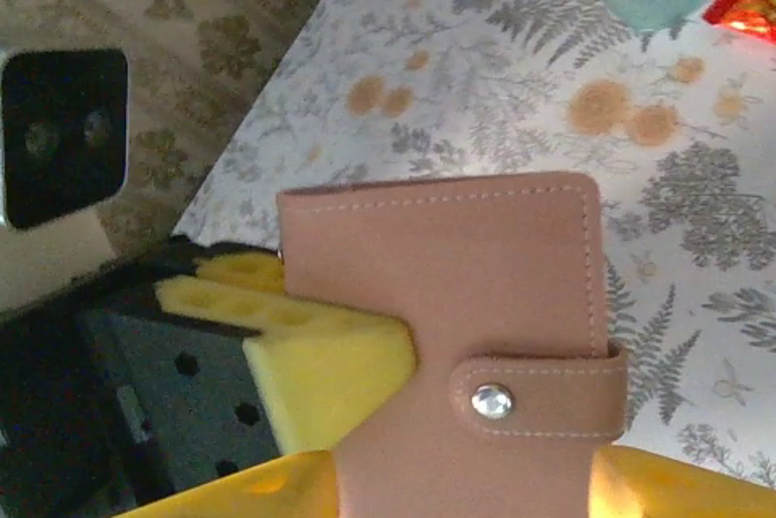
Ignoring sideways offset, the card holder @ <453, 337> is ahead of the fingertips along the tool axis by 5.7 cm.
